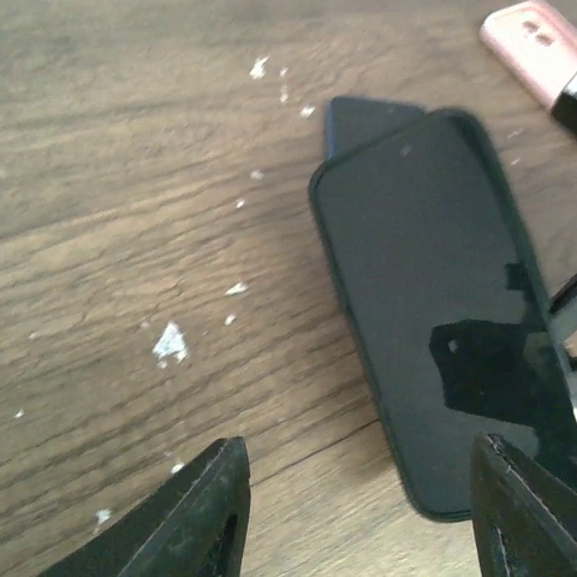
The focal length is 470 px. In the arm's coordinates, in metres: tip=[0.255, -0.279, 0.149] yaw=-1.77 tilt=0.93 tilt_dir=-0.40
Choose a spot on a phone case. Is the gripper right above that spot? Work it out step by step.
Phone case: at (529, 36)
Spot straight below the gripper: (283, 500)
Offset right in the image: about 0.183 m
Offset up in the image: about 0.366 m
Image right, in the arm's axes = (cos(yaw), sin(yaw)) = (cos(-1.77), sin(-1.77)) = (-0.198, -0.980)
Image up, in the arm's axes = (-sin(yaw), cos(yaw)) = (0.980, -0.198)
Move = offset right * image right + offset up * image up = 0.183 * (-0.198, -0.980) + 0.366 * (0.980, -0.198) = (0.322, -0.252) m
New position = tip + move = (0.255, -0.279) + (0.322, -0.252) = (0.577, -0.531) m
Length of the move = sqrt(0.322^2 + (-0.252)^2) = 0.409 m
Lined up (within 0.02 m)? 0.409 >= 0.02, so no
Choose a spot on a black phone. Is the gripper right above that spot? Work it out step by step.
Black phone: at (444, 297)
Spot straight below the gripper: (283, 500)
Offset right in the image: about 0.048 m
Offset up in the image: about 0.068 m
Image right, in the arm's axes = (cos(yaw), sin(yaw)) = (cos(-1.77), sin(-1.77)) = (-0.198, -0.980)
Image up, in the arm's axes = (-sin(yaw), cos(yaw)) = (0.980, -0.198)
Move = offset right * image right + offset up * image up = 0.048 * (-0.198, -0.980) + 0.068 * (0.980, -0.198) = (0.057, -0.061) m
New position = tip + move = (0.255, -0.279) + (0.057, -0.061) = (0.312, -0.340) m
Length of the move = sqrt(0.057^2 + (-0.061)^2) = 0.083 m
Lined up (within 0.02 m)? 0.083 >= 0.02, so no
